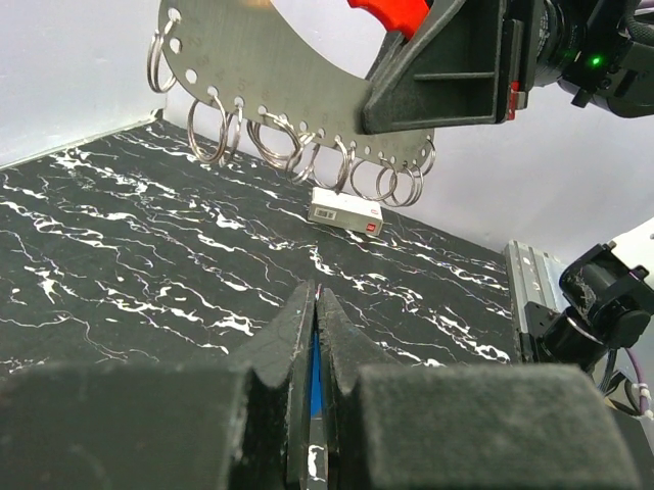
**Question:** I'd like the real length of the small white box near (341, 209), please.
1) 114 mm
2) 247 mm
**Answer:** 1) 114 mm

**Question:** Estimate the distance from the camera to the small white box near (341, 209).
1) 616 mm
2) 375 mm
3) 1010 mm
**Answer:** 1) 616 mm

